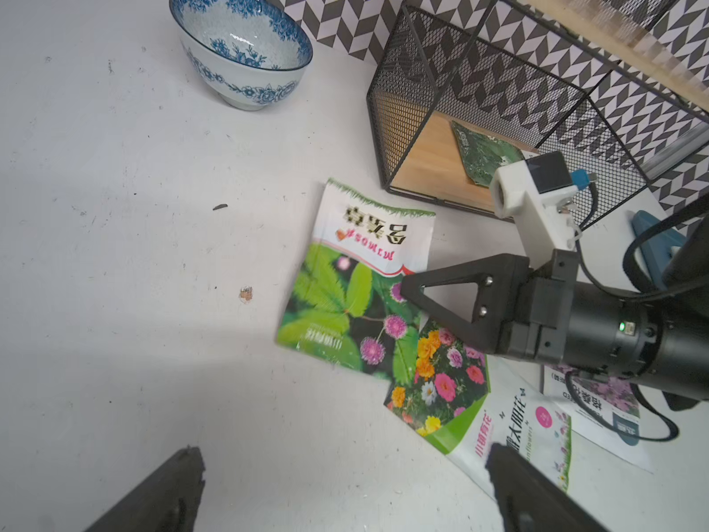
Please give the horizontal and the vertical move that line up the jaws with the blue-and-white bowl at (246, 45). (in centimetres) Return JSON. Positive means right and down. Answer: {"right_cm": -7.9, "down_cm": -14.9}
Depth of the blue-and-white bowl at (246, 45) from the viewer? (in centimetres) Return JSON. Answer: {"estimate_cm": 30.4}
